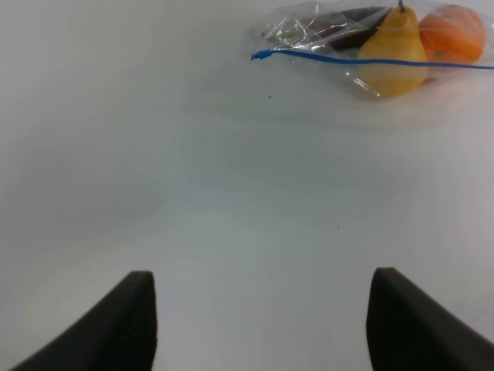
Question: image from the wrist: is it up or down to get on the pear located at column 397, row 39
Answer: up

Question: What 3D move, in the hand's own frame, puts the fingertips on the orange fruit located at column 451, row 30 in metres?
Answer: right by 0.20, up by 0.04, forward by 0.40

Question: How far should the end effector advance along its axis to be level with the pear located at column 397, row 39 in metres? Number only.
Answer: 0.37

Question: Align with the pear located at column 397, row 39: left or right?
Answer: right

